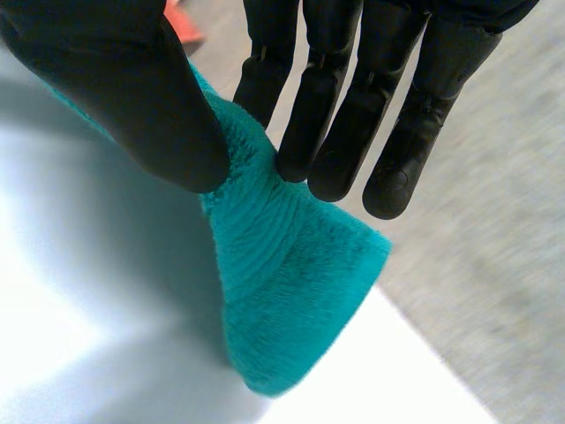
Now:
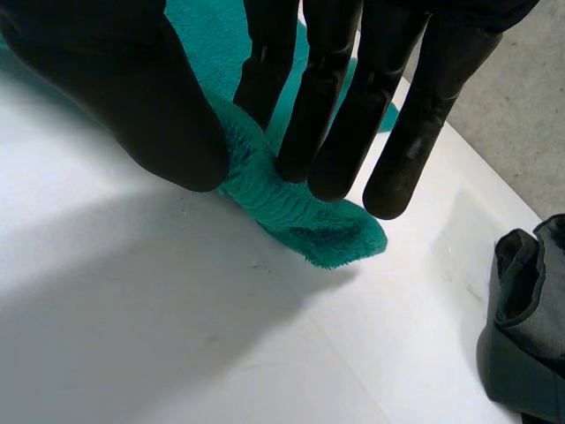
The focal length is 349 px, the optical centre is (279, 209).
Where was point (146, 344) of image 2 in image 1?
out of view
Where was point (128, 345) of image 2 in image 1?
out of view
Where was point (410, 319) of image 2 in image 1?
out of view
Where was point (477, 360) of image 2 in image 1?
out of view
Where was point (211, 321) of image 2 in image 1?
out of view
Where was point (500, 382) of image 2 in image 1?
out of view
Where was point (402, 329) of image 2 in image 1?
out of view
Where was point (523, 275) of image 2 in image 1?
out of view
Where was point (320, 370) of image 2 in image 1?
out of view
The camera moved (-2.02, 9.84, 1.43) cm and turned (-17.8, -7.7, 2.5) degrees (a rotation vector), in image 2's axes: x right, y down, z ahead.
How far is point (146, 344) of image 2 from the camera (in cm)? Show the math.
In image 1: out of view, so can't triangulate
Estimated depth ~ 12.1 cm
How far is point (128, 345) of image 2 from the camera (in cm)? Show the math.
In image 1: out of view, so can't triangulate
Estimated depth ~ 11.8 cm
